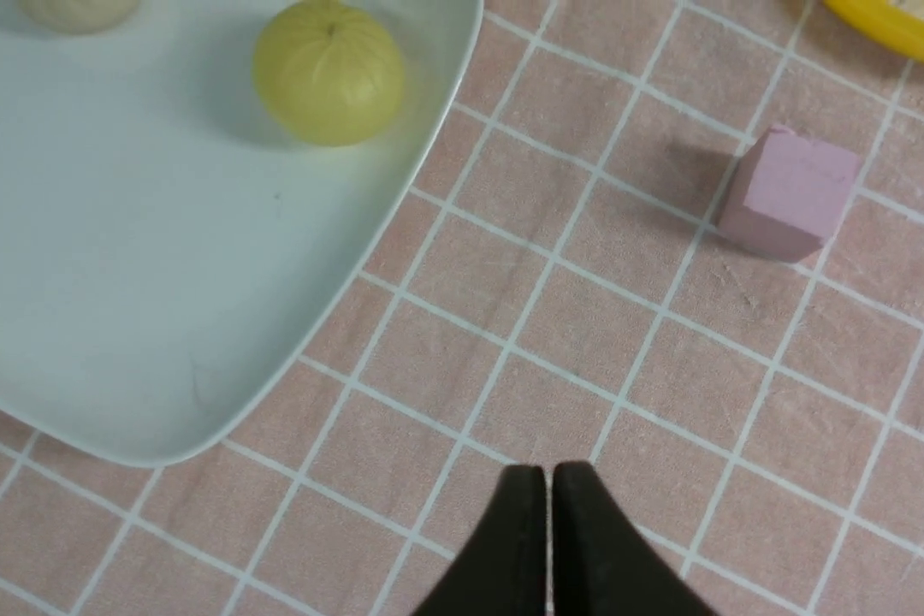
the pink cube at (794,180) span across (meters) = 0.042
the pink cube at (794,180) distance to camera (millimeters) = 286
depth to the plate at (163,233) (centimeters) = 31.2
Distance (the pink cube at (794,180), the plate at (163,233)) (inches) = 9.6
